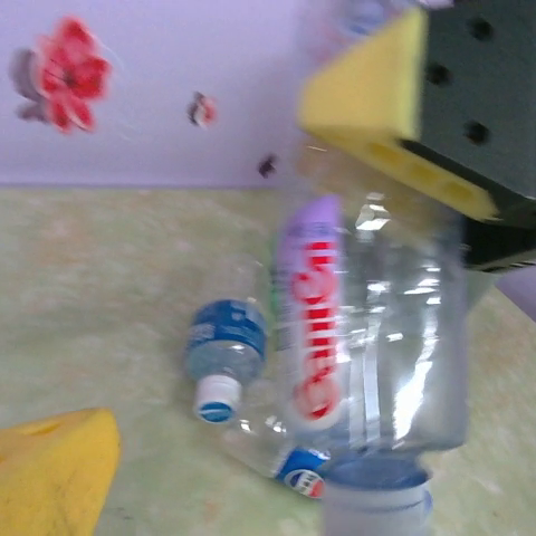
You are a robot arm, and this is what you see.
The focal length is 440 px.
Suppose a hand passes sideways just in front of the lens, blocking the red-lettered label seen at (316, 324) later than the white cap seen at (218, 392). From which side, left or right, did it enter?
left
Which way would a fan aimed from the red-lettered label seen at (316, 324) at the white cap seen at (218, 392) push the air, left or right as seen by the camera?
left
